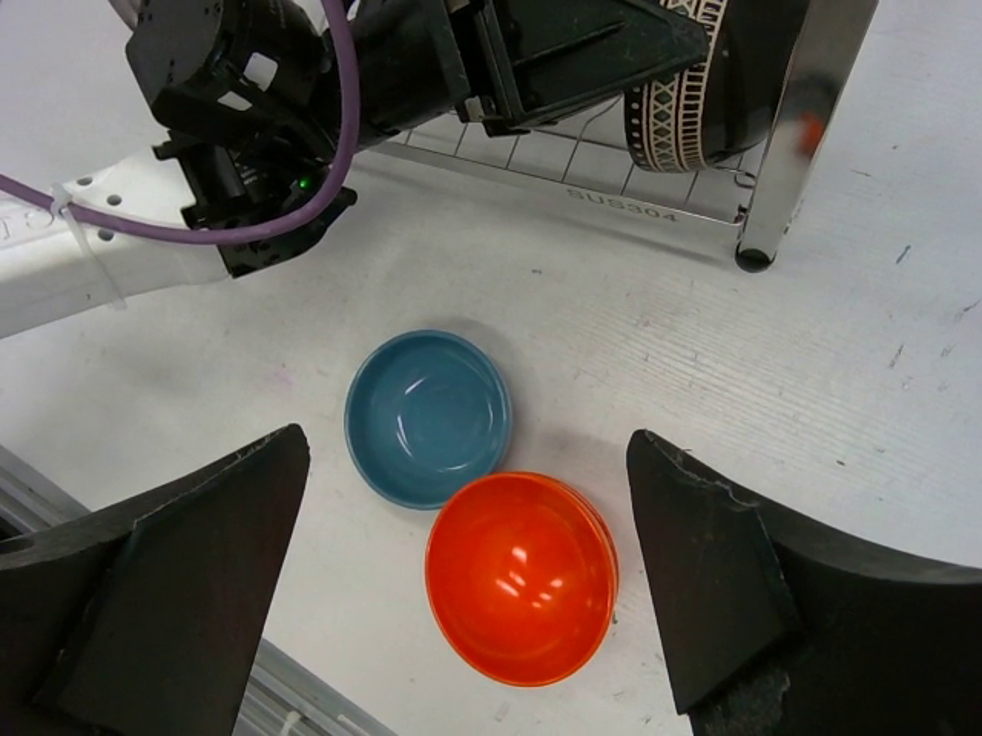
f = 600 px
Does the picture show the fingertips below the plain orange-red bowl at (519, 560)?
No.
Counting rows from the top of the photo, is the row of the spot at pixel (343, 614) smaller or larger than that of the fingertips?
Larger.
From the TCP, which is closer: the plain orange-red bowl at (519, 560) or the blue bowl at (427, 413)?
The plain orange-red bowl.
